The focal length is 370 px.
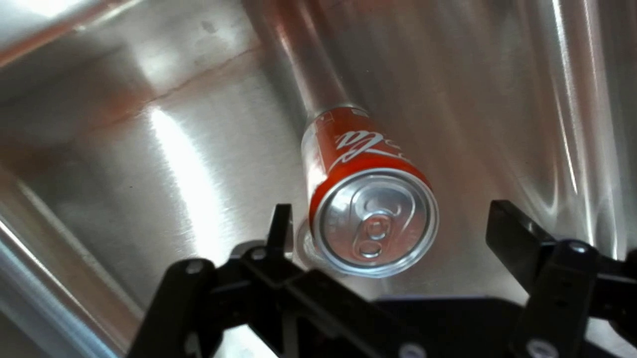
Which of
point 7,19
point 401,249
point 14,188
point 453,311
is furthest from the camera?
point 14,188

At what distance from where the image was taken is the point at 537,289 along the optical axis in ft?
0.296

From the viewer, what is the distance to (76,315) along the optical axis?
24.8 centimetres

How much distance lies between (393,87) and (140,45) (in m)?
0.150

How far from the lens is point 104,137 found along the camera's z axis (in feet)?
0.749

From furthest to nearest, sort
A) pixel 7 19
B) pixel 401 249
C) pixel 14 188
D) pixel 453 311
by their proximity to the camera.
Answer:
pixel 14 188 → pixel 7 19 → pixel 401 249 → pixel 453 311

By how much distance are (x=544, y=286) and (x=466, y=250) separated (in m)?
0.199

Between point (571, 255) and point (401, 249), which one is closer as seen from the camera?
point (571, 255)

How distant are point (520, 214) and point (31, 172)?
274mm

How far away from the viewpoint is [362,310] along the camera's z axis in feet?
0.276

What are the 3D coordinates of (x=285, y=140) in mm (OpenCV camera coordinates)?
(-23, -26, 238)

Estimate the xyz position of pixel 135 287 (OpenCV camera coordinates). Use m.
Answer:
(-0.138, 0.080, 0.272)

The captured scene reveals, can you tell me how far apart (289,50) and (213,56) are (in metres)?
0.045

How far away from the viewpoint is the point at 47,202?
0.776ft

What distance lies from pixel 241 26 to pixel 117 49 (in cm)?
7.2

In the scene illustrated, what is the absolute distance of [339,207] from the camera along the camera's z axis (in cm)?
15.2

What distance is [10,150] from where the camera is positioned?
224 mm

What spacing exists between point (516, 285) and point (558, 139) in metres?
0.121

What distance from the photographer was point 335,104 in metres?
0.230

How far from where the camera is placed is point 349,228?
0.512 ft

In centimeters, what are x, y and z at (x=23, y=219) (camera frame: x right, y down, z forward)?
(-18.6, 2.4, 22.8)

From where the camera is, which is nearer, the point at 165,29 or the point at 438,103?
the point at 165,29

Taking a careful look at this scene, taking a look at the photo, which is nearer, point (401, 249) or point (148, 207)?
point (401, 249)
